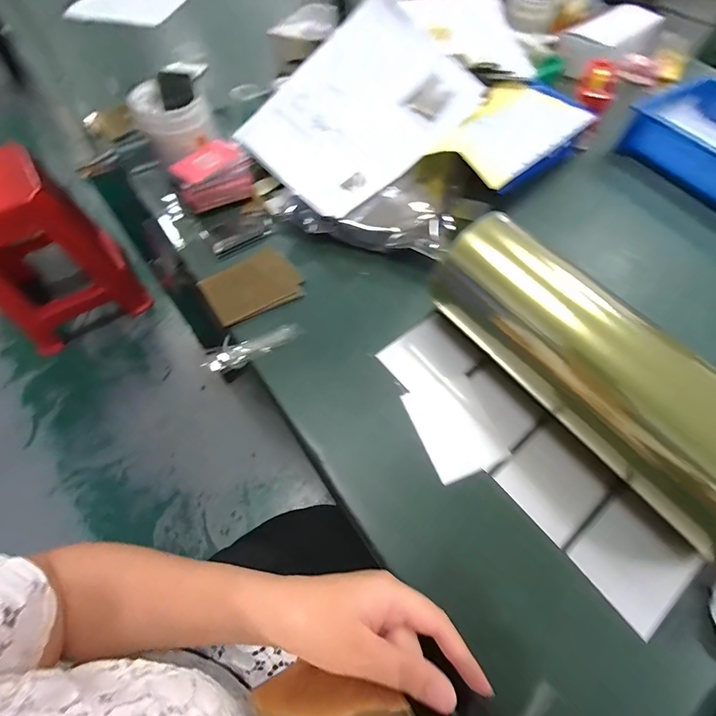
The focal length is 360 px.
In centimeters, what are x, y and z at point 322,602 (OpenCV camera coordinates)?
(-2.3, 16.1, 23.6)

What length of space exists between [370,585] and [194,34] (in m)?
1.177

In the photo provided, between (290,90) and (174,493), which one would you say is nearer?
(290,90)

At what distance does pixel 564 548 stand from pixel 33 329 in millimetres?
1596

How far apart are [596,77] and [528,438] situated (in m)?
0.598

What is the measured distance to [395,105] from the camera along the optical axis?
1.643 ft

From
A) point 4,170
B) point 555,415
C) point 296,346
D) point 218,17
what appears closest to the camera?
point 555,415

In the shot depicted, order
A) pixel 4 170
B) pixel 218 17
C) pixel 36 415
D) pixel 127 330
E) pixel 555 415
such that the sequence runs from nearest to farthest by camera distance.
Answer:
pixel 555 415, pixel 218 17, pixel 4 170, pixel 36 415, pixel 127 330

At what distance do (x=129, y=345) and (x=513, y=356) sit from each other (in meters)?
1.322

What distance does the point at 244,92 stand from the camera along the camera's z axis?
515 mm

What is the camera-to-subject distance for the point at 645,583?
31.2cm

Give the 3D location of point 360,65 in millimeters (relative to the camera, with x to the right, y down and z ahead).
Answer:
(3, -403, 493)

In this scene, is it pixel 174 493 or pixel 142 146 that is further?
pixel 174 493

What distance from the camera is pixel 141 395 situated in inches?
45.83

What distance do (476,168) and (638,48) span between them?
0.607m

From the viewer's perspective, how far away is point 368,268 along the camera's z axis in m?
0.476

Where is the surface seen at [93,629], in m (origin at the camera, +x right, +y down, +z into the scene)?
(-0.187, 0.192, 0.253)

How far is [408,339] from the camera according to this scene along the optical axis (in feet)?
1.384

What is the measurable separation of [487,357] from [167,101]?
0.525m

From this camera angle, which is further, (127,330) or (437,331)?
(127,330)

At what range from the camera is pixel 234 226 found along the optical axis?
507 mm

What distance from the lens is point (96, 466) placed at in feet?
3.486

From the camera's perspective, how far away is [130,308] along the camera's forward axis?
1.300m
